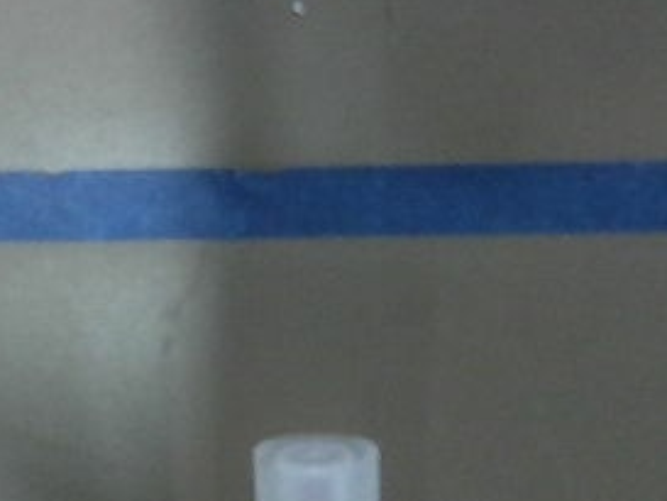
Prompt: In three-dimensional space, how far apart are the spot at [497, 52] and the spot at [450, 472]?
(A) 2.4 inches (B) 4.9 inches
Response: (A) 2.4 inches

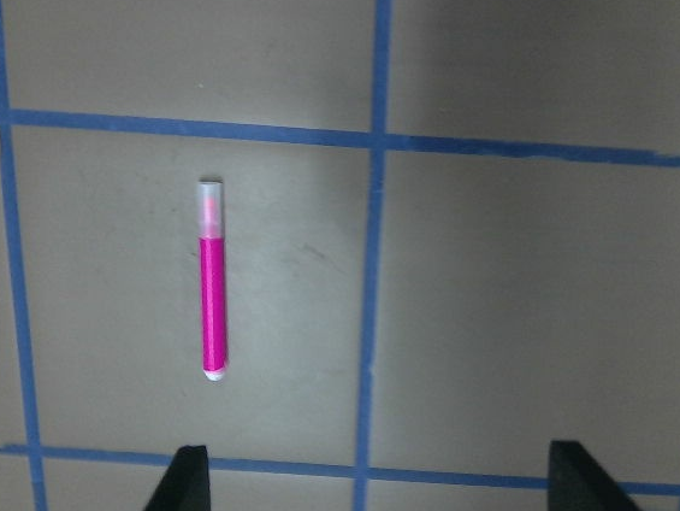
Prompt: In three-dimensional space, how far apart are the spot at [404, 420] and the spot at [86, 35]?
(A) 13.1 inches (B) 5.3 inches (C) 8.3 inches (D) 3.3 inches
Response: (A) 13.1 inches

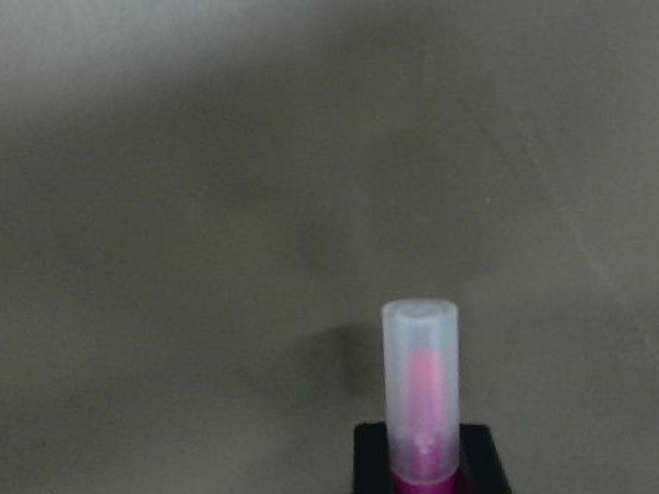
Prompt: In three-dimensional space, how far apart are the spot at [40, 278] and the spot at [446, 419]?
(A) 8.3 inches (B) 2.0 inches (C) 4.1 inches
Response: (C) 4.1 inches

